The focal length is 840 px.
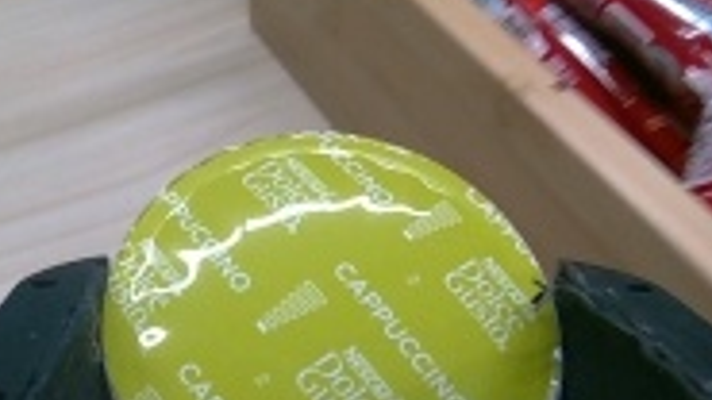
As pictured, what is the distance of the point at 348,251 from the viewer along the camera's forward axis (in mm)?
92

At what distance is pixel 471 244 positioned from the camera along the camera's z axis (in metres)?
0.096

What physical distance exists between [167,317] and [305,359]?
0.051ft

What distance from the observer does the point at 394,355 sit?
0.086 m

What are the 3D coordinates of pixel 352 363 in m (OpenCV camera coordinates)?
(-0.001, 0.017, 0.085)

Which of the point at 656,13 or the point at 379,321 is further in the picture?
the point at 656,13

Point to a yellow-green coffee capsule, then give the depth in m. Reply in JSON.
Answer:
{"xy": [329, 336], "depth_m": 0.086}

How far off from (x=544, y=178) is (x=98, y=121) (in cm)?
16.9

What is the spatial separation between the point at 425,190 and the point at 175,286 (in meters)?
0.031

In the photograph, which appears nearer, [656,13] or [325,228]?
[325,228]

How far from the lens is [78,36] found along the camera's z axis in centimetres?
33.1

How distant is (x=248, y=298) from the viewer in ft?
0.288

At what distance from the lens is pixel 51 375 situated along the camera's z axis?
70 millimetres

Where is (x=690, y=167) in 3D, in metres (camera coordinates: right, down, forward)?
(0.070, -0.006, 0.187)

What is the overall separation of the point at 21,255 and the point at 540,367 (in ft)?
0.682

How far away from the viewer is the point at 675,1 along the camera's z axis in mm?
233

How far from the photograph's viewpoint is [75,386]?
7.7 cm

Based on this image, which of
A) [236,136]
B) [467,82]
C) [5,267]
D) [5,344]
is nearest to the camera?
[5,344]
